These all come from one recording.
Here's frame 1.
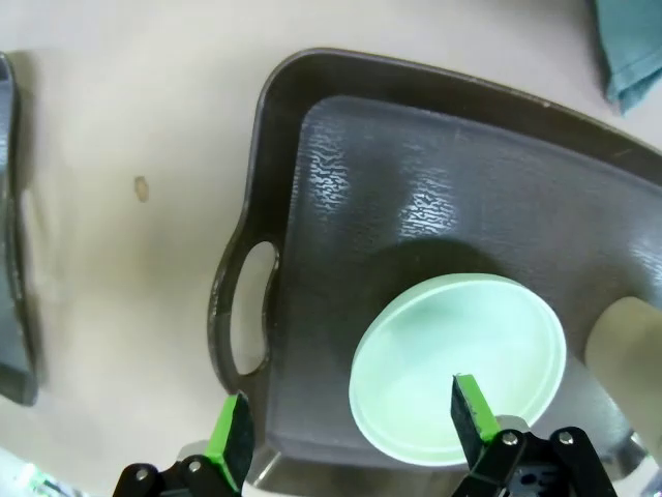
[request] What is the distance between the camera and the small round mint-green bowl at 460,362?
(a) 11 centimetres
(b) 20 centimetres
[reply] (b) 20 centimetres
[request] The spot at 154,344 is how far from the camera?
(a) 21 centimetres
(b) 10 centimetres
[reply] (a) 21 centimetres
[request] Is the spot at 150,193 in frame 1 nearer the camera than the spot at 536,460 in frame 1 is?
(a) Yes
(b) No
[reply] (b) No
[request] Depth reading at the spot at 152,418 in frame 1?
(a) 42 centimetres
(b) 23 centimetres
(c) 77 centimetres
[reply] (b) 23 centimetres
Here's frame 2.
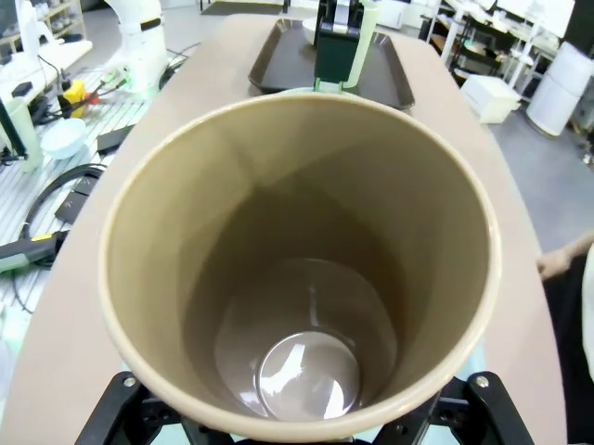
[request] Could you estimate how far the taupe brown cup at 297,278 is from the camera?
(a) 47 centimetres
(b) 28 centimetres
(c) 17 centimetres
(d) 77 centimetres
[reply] (c) 17 centimetres
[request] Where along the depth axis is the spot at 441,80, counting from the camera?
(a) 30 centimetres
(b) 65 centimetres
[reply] (b) 65 centimetres
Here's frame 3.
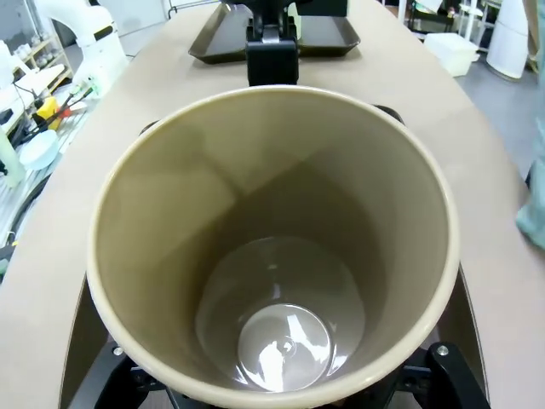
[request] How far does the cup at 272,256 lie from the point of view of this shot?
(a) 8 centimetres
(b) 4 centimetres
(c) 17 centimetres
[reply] (c) 17 centimetres
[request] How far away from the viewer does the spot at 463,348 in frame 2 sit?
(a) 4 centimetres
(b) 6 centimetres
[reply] (b) 6 centimetres
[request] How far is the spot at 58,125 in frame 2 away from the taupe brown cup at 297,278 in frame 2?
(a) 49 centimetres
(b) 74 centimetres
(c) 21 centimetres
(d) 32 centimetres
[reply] (b) 74 centimetres
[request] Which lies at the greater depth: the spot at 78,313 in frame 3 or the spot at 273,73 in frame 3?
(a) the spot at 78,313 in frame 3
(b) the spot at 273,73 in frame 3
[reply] (b) the spot at 273,73 in frame 3
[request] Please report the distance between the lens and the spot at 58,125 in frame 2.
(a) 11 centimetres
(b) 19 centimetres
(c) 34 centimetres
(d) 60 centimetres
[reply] (d) 60 centimetres
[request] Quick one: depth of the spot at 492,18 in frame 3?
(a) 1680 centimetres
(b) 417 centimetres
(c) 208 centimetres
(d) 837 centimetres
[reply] (c) 208 centimetres
